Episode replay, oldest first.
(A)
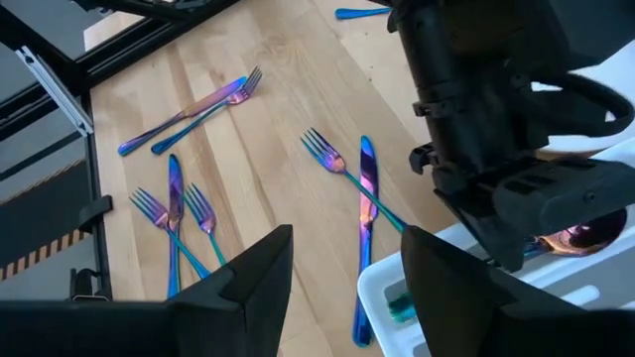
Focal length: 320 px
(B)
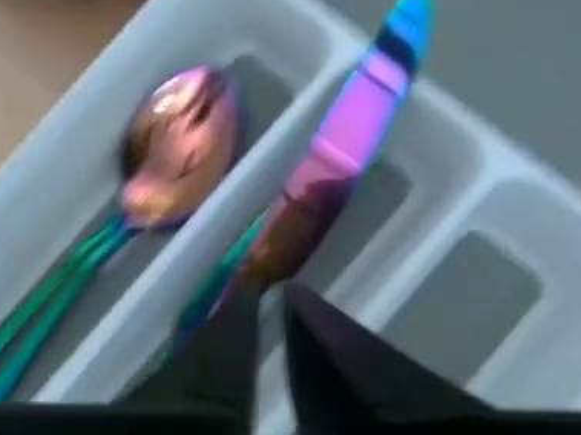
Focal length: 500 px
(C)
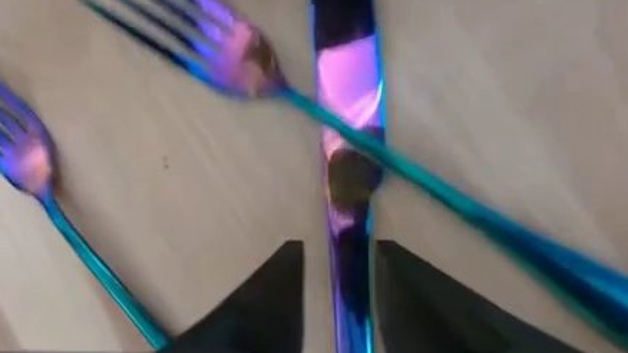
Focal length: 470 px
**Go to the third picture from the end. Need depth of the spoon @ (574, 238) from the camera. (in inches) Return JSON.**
{"result_in": 10.6}

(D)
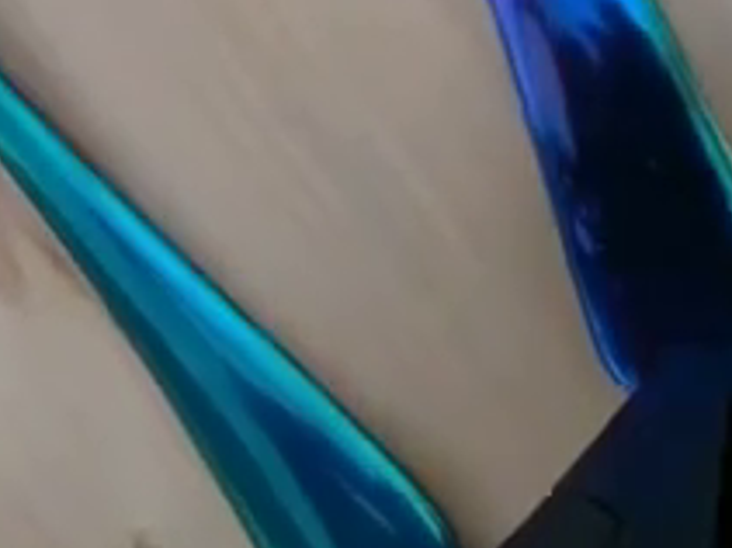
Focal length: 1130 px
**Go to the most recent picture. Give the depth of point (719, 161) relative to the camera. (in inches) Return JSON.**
{"result_in": 4.0}

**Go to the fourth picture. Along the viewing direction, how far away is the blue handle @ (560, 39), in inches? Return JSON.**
{"result_in": 4.1}

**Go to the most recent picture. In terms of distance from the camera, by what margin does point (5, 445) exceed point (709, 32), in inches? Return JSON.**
{"result_in": 1.1}

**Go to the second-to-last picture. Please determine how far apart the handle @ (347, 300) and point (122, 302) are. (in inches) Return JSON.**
{"result_in": 3.0}

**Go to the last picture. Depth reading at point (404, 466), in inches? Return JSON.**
{"result_in": 4.6}

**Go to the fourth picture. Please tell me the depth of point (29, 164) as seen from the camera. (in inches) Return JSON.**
{"result_in": 4.9}

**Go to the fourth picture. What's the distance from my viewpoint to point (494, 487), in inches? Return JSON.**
{"result_in": 4.5}

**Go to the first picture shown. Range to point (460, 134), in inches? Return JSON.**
{"result_in": 8.0}

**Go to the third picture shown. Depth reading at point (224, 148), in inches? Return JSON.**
{"result_in": 5.9}

